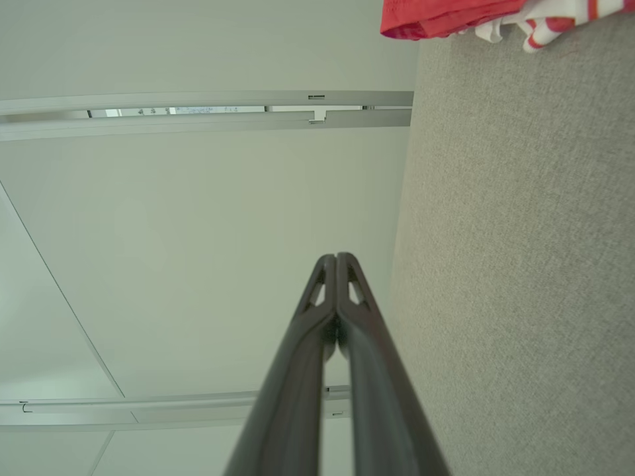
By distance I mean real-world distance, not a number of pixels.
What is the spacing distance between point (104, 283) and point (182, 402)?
567 mm

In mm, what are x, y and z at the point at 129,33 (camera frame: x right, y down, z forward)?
(-364, -397, 623)

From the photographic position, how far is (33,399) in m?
1.195

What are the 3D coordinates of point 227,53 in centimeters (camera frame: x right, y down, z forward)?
(-18.2, -37.3, 65.3)

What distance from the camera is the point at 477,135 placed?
242 mm

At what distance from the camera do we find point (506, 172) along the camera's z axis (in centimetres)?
20.8

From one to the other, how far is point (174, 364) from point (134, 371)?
14.7 centimetres

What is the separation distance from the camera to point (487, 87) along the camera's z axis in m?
0.224

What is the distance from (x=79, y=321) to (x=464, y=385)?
1.136 metres

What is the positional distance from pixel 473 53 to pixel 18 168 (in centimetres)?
96.2

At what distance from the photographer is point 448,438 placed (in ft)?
1.071

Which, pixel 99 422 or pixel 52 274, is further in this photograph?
pixel 99 422

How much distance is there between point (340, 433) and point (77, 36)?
1.250 m

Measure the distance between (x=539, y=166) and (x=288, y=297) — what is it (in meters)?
0.865

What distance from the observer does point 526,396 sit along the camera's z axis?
0.670ft

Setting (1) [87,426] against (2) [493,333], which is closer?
(2) [493,333]

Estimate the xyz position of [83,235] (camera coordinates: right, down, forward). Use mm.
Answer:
(-609, -8, 848)

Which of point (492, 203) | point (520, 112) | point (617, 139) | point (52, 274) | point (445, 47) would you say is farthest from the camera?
point (52, 274)

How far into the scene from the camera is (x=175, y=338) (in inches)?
41.80

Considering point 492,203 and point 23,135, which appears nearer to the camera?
point 492,203

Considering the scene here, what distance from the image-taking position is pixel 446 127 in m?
0.294

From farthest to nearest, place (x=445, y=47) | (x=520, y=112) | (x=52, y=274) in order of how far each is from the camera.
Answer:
(x=52, y=274) → (x=445, y=47) → (x=520, y=112)

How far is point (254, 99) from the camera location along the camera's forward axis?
2.284 feet
